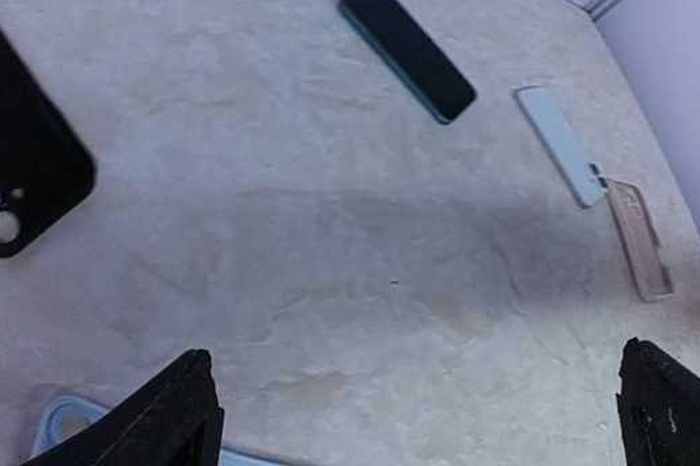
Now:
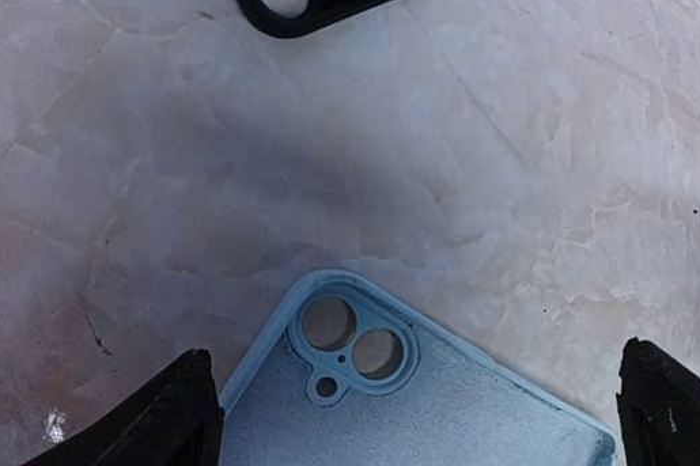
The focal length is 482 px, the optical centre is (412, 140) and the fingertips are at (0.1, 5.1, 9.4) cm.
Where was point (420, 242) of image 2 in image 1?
[122, 370]
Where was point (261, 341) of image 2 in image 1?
[36, 447]
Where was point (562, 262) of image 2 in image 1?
[245, 360]
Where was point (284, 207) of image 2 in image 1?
[33, 363]
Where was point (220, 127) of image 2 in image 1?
out of view
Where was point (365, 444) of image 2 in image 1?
out of view
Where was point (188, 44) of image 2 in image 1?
out of view
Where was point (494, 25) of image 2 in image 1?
[152, 200]
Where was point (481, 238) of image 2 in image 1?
[167, 358]
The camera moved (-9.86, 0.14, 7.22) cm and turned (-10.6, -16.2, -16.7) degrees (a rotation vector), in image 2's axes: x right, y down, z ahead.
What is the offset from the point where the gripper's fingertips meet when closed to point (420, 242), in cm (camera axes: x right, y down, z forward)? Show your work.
In image 1: (122, 370)
Lens distortion: too large to triangulate
Estimated depth ≈ 15.0 cm
Right of the camera = (x - centre x) · depth / focal length = (420 - 412) · 15.0 / 482 = 0.2 cm
Down from the camera = (y - centre y) · depth / focal length = (242 - 140) · 15.0 / 482 = 3.2 cm
From the fingertips = (right, down, depth) - fingertips = (0.2, 3.2, 15.0) - (0.1, 5.1, 9.4) = (0.1, -1.9, 5.6) cm
If I closed now, would that point be between the fingertips? no
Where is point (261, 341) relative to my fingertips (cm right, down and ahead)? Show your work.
In image 1: (36, 447)
Lens distortion: too large to triangulate
Estimated depth ≈ 11.8 cm
Right of the camera ≈ -4.1 cm
Down from the camera ≈ 5.4 cm
From the fingertips = (right, down, depth) - fingertips = (-4.1, 5.4, 11.8) - (0.1, 5.1, 9.4) = (-4.2, 0.3, 2.4) cm
If I closed now, would that point be between the fingertips? no
